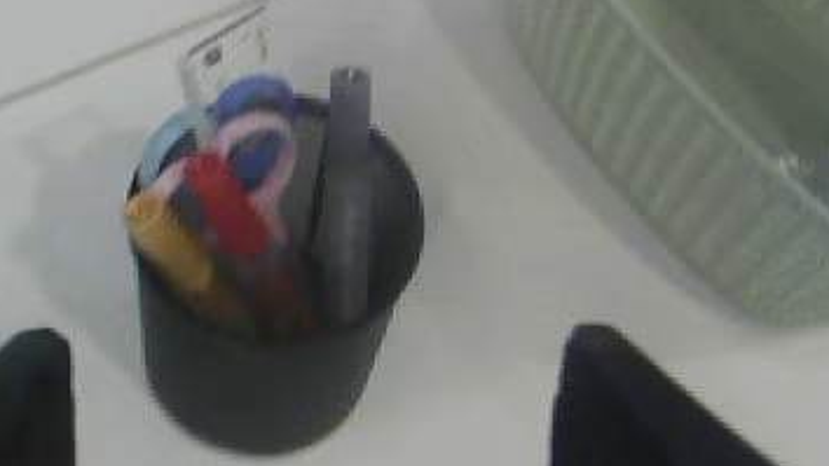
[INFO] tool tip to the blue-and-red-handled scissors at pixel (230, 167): 20 cm
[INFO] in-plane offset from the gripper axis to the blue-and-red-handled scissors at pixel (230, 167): left by 2 cm, down by 6 cm
